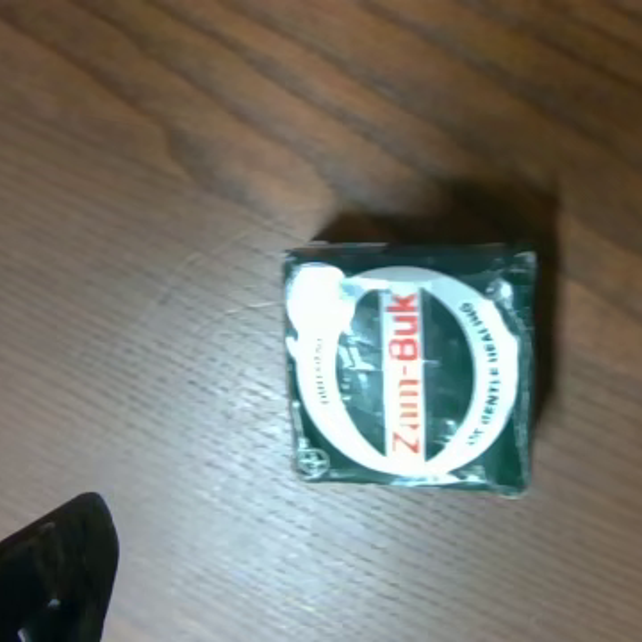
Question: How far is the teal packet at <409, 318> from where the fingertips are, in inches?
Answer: About 2.3 in.

